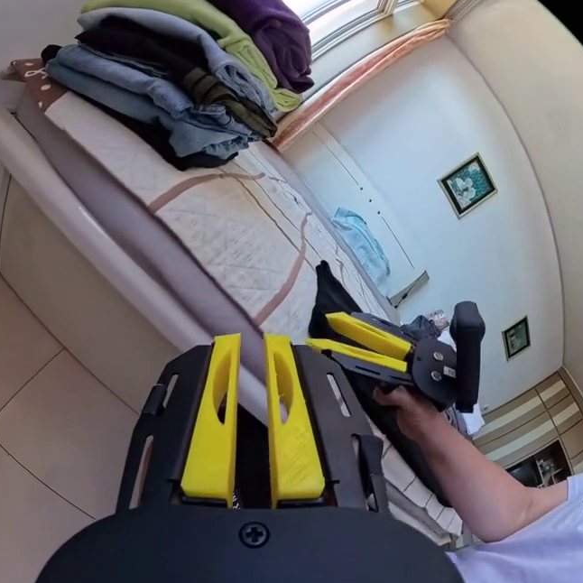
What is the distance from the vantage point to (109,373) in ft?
1.772

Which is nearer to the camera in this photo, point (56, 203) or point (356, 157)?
point (56, 203)

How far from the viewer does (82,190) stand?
27.0cm

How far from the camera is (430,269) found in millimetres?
2872

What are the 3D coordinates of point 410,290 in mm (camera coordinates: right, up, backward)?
(1416, 58, -2918)

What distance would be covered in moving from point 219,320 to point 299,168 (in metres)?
2.601

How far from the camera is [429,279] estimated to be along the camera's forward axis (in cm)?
291.4

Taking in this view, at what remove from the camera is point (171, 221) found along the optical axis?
0.297 meters

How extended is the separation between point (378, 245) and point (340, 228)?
63.5 centimetres

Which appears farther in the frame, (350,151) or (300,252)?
(350,151)

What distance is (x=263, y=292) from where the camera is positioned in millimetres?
355

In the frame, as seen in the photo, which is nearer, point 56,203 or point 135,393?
point 56,203

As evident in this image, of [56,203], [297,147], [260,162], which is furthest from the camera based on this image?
[297,147]

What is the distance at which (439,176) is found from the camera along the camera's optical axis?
2.494 meters

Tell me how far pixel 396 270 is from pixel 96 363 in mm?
2972

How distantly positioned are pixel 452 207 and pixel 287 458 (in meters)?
3.315

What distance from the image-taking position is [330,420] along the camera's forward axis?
0.250ft

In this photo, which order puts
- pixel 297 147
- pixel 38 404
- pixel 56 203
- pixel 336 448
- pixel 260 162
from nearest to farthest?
1. pixel 336 448
2. pixel 56 203
3. pixel 38 404
4. pixel 260 162
5. pixel 297 147

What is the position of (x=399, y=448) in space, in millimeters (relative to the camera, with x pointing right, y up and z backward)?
(261, -336, -481)

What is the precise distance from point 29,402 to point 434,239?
11.332 feet

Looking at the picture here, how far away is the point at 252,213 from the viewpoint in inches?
16.42

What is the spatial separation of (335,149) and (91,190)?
269.6 centimetres

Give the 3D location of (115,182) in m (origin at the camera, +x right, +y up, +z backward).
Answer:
(-0.218, 0.154, -0.266)
